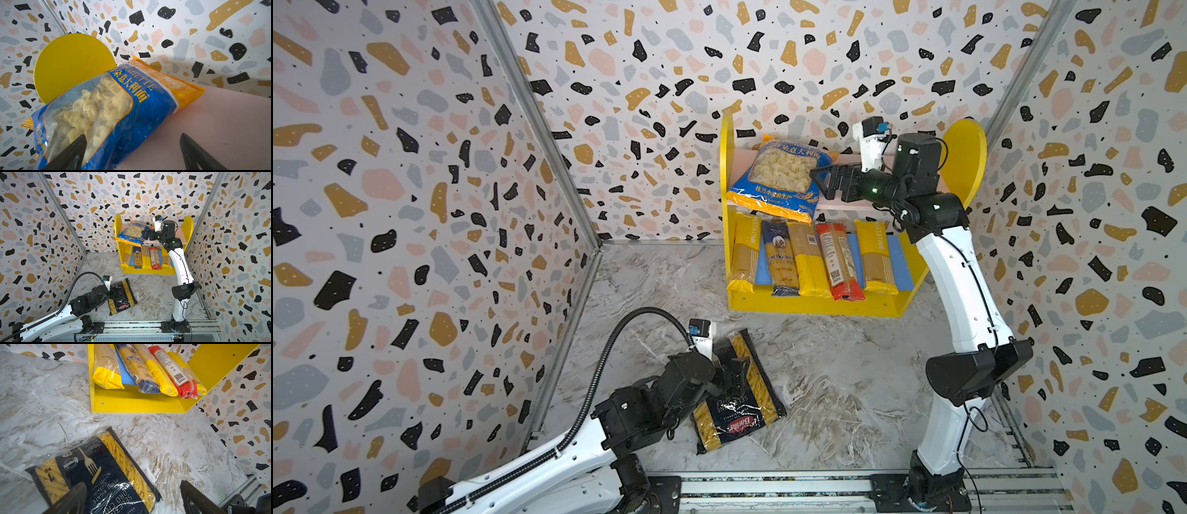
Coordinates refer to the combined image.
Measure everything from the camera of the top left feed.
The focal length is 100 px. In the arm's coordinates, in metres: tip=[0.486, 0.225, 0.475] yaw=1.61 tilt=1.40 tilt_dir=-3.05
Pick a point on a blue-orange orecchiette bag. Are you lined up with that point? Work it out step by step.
Blue-orange orecchiette bag: at (102, 112)
Spot straight below the gripper: (137, 149)
Gap right in the picture ≈ -0.042 m
Gap up in the picture ≈ 0.038 m
Picture right, in the arm's axes = (cos(yaw), sin(yaw)) = (cos(1.61), sin(1.61)) = (-0.039, 0.999)
Picture up, in the arm's axes = (-sin(yaw), cos(yaw)) = (-0.999, -0.039)
Move = gap right × picture right + gap up × picture up = -0.042 × (-0.039, 0.999) + 0.038 × (-0.999, -0.039) = (-0.036, -0.043) m
Goal = tip + move = (0.486, 0.225) + (-0.036, -0.043) = (0.450, 0.182) m
Length of the move = √((-0.036)² + (-0.043)²) = 0.056 m
Lined up (within 0.02 m)? 0.056 ≥ 0.02, so no
